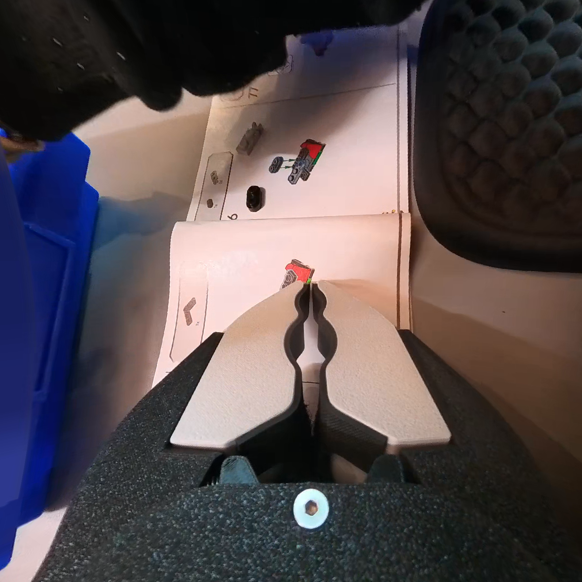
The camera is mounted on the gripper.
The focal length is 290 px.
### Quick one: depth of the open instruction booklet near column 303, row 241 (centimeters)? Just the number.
15.6

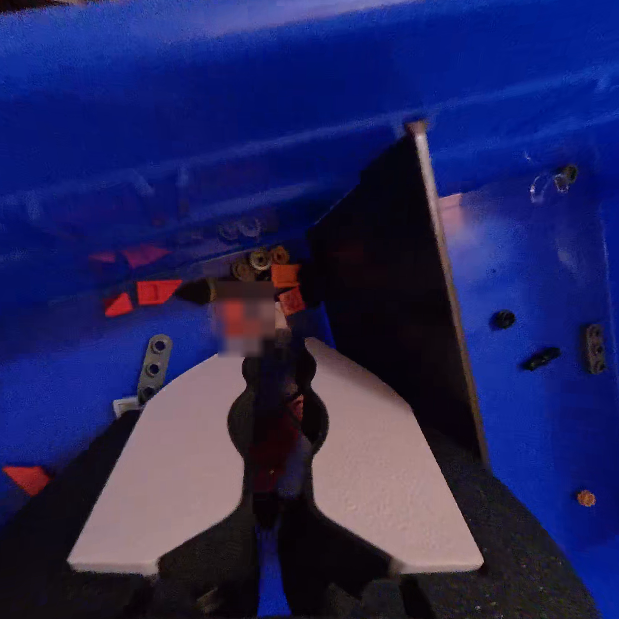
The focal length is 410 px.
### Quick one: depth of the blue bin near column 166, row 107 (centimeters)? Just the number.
5.2

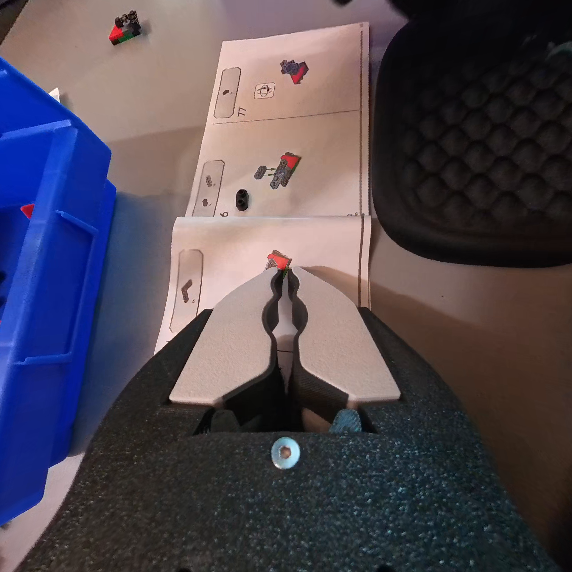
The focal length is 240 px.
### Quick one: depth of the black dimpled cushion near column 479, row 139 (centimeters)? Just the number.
13.5

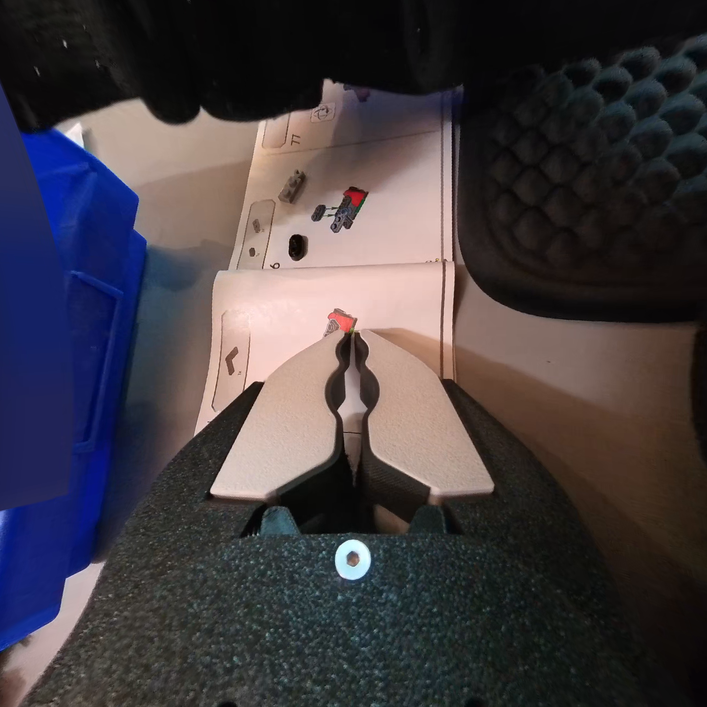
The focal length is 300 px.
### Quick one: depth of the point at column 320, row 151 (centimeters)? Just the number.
18.9

